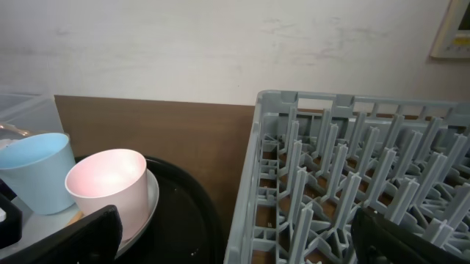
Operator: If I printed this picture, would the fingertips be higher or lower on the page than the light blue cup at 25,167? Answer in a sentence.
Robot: The fingertips are lower in the picture.
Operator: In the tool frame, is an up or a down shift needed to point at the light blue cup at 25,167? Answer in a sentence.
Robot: In gripper coordinates, pointing straight at the light blue cup at 25,167 requires the gripper to move down.
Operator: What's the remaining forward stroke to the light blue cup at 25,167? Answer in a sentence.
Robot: Projected onto the approach axis, the distance from the fingertips to the light blue cup at 25,167 comes to 13.7 cm.
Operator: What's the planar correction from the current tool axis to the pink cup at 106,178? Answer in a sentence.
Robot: The alignment correction needed for the pink cup at 106,178 in gripper coordinates is 14.7 cm to the left and 9.3 cm down.
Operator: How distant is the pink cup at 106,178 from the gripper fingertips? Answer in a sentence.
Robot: Measured from the fingertips, the pink cup at 106,178 is 23.3 cm away.
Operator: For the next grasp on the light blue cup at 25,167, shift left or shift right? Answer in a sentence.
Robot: Relative to the gripper, the light blue cup at 25,167 is on the left.
